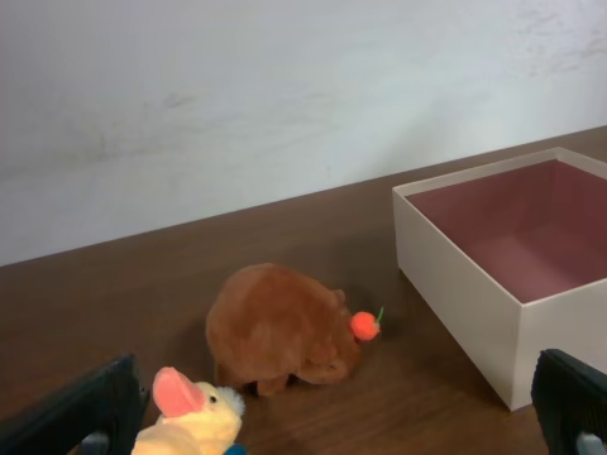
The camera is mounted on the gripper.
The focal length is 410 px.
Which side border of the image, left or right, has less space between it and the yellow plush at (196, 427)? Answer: Left.
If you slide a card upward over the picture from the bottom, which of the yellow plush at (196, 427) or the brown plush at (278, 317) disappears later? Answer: The brown plush.
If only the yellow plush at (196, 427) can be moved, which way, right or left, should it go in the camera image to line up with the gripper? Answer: Right.
